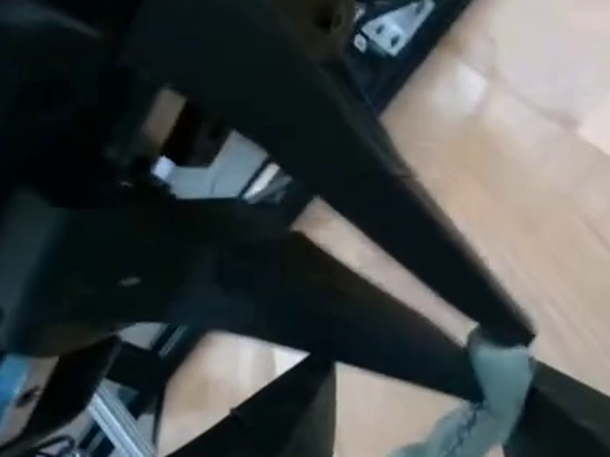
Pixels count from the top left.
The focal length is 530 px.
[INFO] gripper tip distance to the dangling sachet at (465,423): 2 cm
